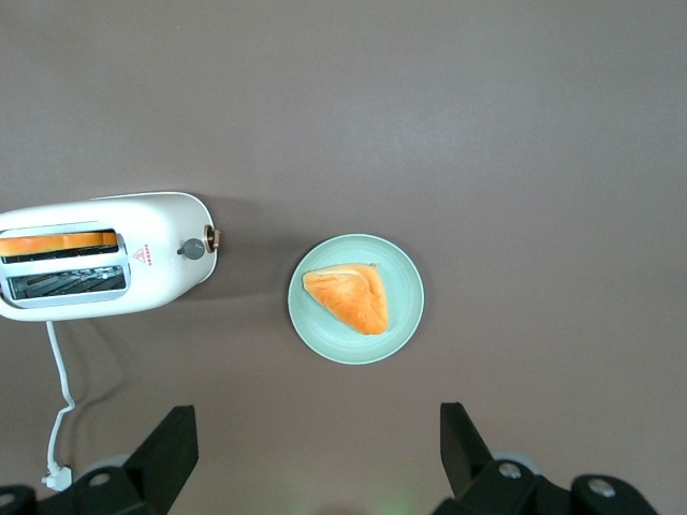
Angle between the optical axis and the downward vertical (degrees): 10
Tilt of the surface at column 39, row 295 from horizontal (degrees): 32
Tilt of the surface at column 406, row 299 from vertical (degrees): 80
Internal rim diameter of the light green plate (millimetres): 183
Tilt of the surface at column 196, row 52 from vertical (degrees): 90
